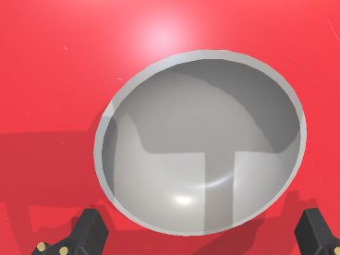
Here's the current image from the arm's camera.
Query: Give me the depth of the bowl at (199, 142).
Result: 98mm
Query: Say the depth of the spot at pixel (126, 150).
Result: 90mm
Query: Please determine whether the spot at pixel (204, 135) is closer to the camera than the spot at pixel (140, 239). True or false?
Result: True
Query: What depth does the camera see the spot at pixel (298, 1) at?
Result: 74mm
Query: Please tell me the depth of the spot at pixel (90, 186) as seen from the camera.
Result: 110mm
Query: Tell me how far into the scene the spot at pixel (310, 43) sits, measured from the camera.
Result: 82mm
